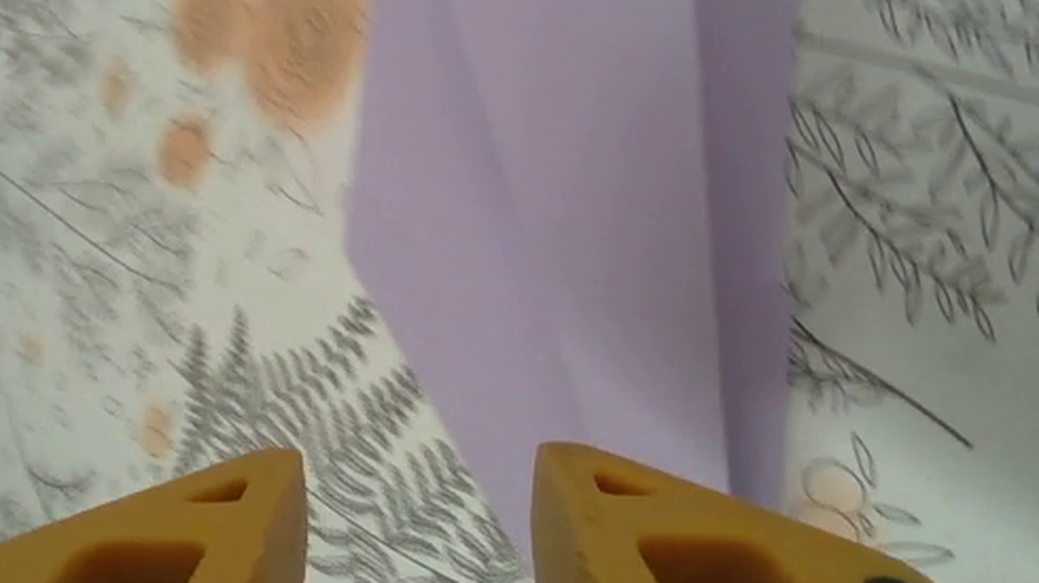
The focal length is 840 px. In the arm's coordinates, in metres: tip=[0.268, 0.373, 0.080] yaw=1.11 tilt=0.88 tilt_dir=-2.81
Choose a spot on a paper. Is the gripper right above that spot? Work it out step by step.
Paper: at (537, 202)
Spot straight below the gripper: (666, 417)
Offset right in the picture ~ -0.024 m
Offset up in the picture ~ 0.038 m
Picture right, in the arm's axes = (cos(yaw), sin(yaw)) = (cos(1.11), sin(1.11)) = (0.445, 0.896)
Picture up, in the arm's axes = (-sin(yaw), cos(yaw)) = (-0.896, 0.445)
Move = offset right * picture right + offset up * picture up = -0.024 * (0.445, 0.896) + 0.038 * (-0.896, 0.445) = (-0.045, -0.005) m
Goal = tip + move = (0.268, 0.373) + (-0.045, -0.005) = (0.223, 0.368) m
Length of the move = sqrt((-0.045)**2 + (-0.005)**2) = 0.045 m
Lined up (within 0.02 m)? 0.045 >= 0.02, so no
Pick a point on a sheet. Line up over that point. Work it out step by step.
Sheet: at (143, 312)
Spot straight below the gripper: (666, 417)
Offset right in the picture ~ -0.164 m
Offset up in the picture ~ 0.015 m
Picture right, in the arm's axes = (cos(yaw), sin(yaw)) = (cos(1.11), sin(1.11)) = (0.445, 0.896)
Picture up, in the arm's axes = (-sin(yaw), cos(yaw)) = (-0.896, 0.445)
Move = offset right * picture right + offset up * picture up = -0.164 * (0.445, 0.896) + 0.015 * (-0.896, 0.445) = (-0.086, -0.140) m
Goal = tip + move = (0.268, 0.373) + (-0.086, -0.140) = (0.182, 0.233) m
Length of the move = sqrt((-0.086)**2 + (-0.140)**2) = 0.164 m
Lined up already (within 0.02 m)? 0.164 >= 0.02, so no
